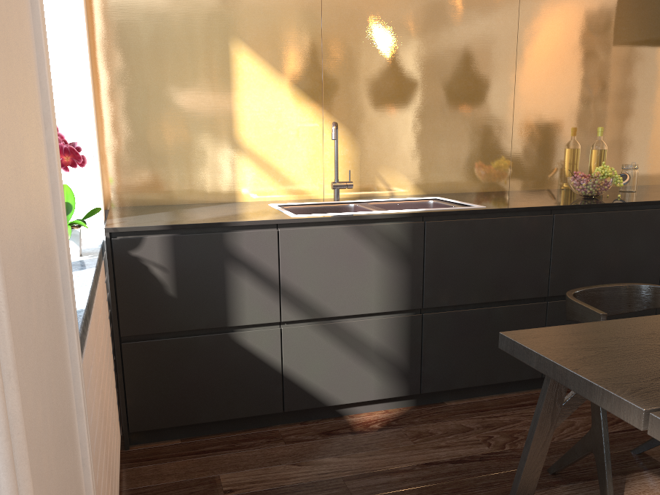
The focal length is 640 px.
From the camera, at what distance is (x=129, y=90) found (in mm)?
2959

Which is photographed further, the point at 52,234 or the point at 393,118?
the point at 393,118

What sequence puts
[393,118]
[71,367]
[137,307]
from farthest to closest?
[393,118] > [137,307] > [71,367]

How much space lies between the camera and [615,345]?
5.39 ft

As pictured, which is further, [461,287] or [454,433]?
[461,287]

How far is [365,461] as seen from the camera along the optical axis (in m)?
2.40

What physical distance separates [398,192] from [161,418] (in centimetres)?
167

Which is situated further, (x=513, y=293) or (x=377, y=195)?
(x=377, y=195)

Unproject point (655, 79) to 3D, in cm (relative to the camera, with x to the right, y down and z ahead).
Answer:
(187, -96, 377)

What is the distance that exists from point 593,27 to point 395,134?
50.1 inches

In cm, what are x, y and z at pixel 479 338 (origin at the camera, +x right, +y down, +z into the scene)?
(68, 41, 289)

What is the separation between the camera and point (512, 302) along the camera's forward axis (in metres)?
2.94

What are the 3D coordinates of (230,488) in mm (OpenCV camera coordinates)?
(-351, 849, 2219)

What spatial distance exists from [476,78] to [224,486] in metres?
2.40

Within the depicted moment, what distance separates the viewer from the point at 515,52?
3485 millimetres

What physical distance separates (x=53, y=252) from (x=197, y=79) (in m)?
2.12

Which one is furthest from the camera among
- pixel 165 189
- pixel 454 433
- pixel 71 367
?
pixel 165 189

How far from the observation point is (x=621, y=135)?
3765 mm

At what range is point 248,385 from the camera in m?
2.61

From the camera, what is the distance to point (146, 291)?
2.43 metres

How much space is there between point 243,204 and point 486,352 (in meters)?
1.33

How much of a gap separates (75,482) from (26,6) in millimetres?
778

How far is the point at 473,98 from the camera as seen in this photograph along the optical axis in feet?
11.3
